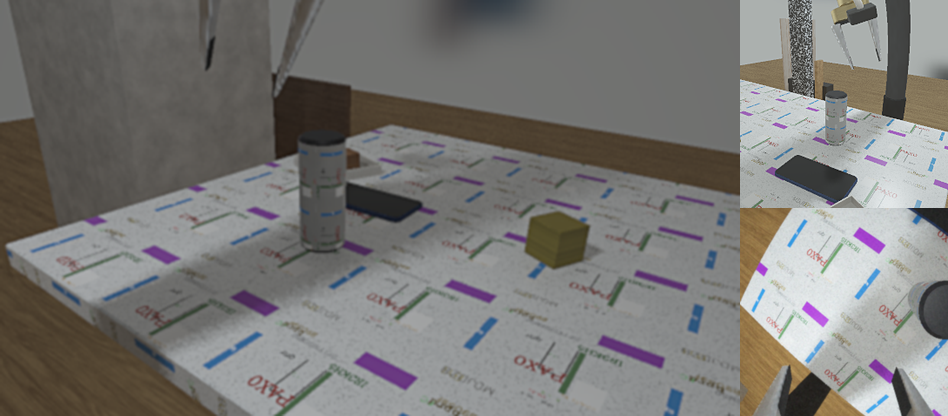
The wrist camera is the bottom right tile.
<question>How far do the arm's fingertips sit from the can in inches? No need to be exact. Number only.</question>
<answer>4</answer>
